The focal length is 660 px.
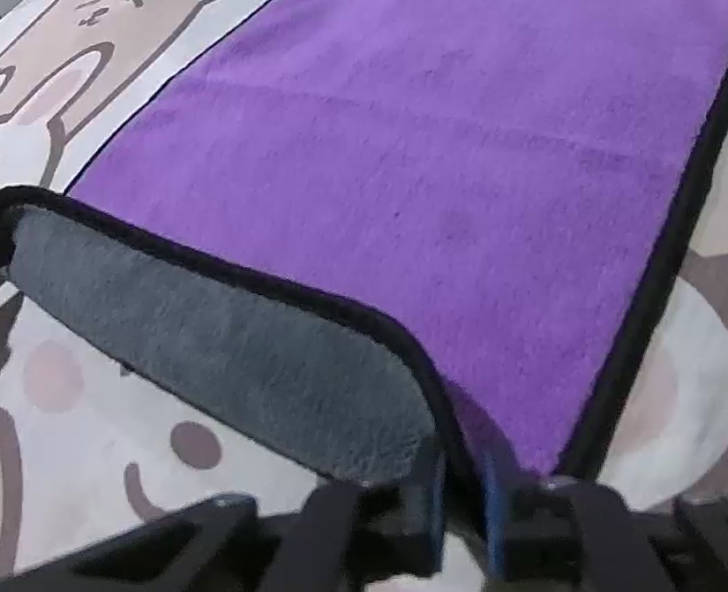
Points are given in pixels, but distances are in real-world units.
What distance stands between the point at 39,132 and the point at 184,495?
12.37 inches

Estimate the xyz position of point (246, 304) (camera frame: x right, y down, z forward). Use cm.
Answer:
(-3.7, 0.3, 20.2)

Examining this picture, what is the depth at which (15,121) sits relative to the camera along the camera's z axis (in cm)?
43.4

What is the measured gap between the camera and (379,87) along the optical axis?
292 millimetres

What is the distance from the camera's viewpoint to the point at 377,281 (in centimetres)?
22.4

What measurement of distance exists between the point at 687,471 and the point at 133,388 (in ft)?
0.624

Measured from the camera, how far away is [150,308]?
0.225m

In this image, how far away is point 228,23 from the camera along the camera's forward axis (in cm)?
40.1

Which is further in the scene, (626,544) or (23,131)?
(23,131)

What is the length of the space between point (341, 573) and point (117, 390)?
0.617ft

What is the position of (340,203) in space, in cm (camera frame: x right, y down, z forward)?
(-1.0, -3.5, 25.2)

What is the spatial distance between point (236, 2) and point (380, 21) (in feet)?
0.487

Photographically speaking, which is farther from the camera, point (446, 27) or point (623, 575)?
point (446, 27)

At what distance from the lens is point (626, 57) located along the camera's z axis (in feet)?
0.839

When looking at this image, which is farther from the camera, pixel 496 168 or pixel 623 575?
pixel 496 168

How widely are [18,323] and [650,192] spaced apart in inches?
10.98

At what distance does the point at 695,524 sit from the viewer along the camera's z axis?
2.86 inches

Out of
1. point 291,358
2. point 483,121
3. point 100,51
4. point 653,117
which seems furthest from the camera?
point 100,51

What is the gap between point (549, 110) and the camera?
250mm

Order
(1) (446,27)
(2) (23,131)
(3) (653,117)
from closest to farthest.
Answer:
(3) (653,117), (1) (446,27), (2) (23,131)

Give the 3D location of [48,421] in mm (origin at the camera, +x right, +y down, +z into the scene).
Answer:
(-129, 49, 240)

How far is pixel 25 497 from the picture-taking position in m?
0.221

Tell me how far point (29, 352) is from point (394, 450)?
0.643 feet
